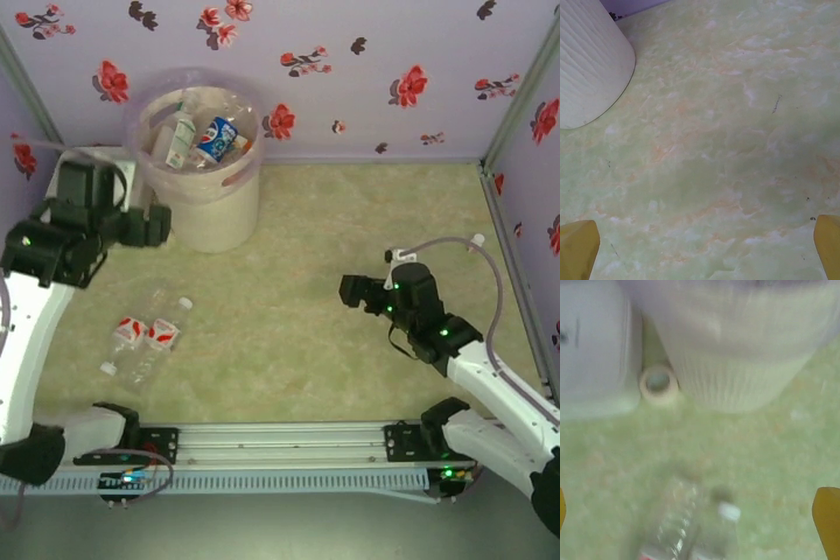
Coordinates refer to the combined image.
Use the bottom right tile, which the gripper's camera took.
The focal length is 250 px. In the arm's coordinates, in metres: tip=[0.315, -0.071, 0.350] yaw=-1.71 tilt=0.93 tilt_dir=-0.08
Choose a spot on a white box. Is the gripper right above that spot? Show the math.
White box: pixel (562, 347)
Going straight down, the gripper lands at: (705, 509)
Offset right in the image ~ -0.232 m
Offset up in the image ~ 0.245 m
Image right, in the arm's axes = (cos(yaw), sin(yaw)) = (cos(-1.71), sin(-1.71)) = (-0.139, -0.990)
Image up, in the arm's axes = (-sin(yaw), cos(yaw)) = (0.990, -0.139)
Move = offset right * image right + offset up * image up = -0.232 * (-0.139, -0.990) + 0.245 * (0.990, -0.139) = (0.275, 0.196) m
Goal = tip + move = (0.315, -0.071) + (0.275, 0.196) = (0.590, 0.125) m
Length of the move = sqrt(0.275**2 + 0.196**2) = 0.338 m
Lined up (within 0.02 m)? 0.338 >= 0.02, so no
